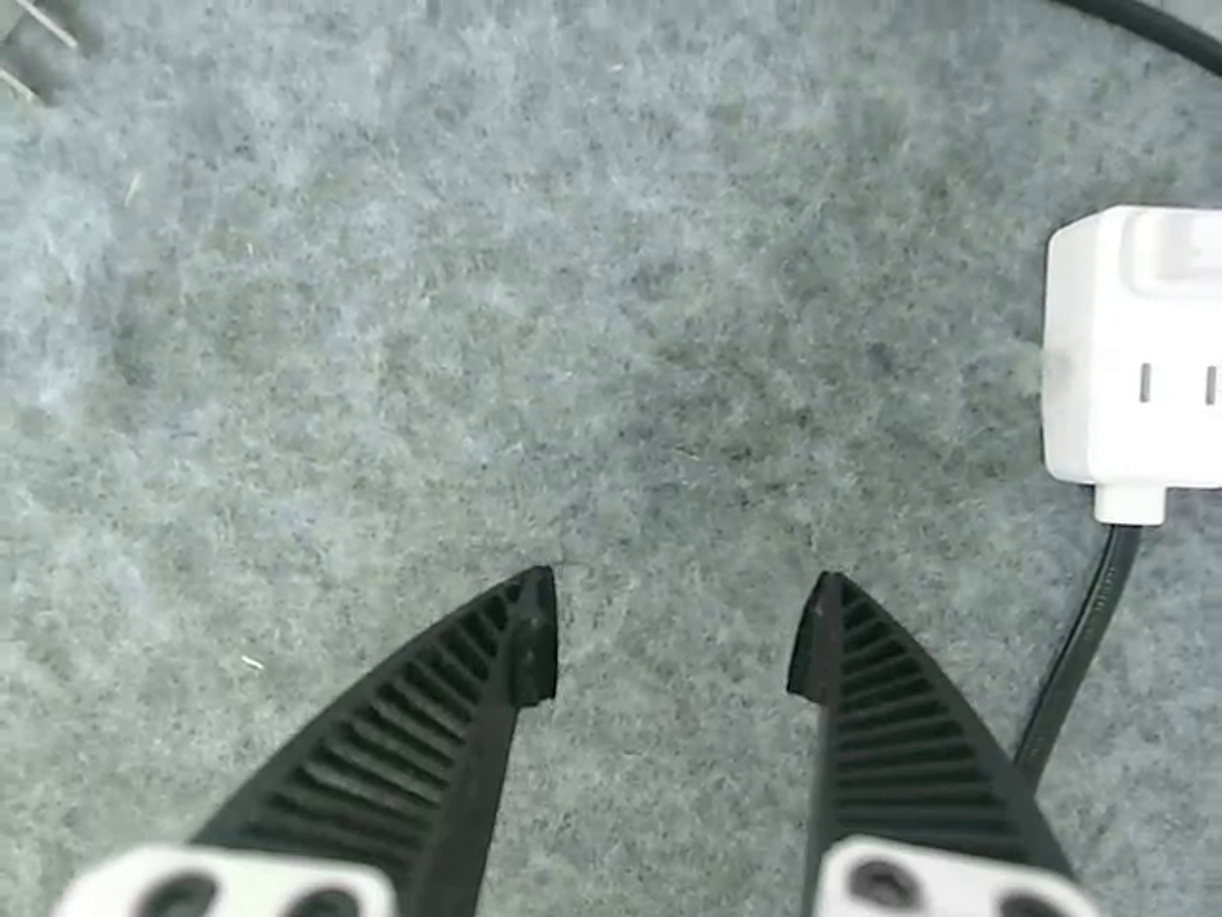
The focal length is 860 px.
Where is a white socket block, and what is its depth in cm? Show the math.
Location: (1138, 342)
Edges: (1131, 207), (1131, 524)
Size in pixels = 524 - 207 = 317 px
True size ≈ 5.7 cm
Depth = focal length · true size / size in pixels = 860 · 5.7 / 317 = 15.5 cm
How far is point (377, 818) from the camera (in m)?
0.084
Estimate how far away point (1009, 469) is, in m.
0.169
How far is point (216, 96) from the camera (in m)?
0.168
